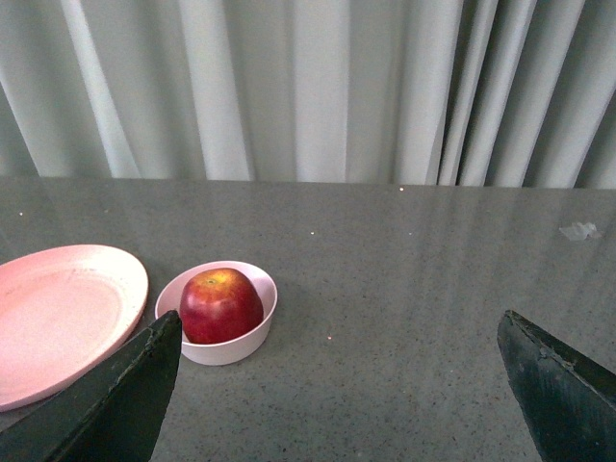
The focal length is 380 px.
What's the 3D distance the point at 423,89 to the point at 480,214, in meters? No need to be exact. About 0.22 meters.
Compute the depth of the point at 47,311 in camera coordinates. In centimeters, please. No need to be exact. About 43 centimeters.
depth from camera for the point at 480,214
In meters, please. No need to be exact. About 0.63 meters.
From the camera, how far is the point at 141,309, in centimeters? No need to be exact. About 42 centimeters.
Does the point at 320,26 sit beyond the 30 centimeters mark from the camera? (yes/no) Yes.
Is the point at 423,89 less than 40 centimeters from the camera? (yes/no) No.
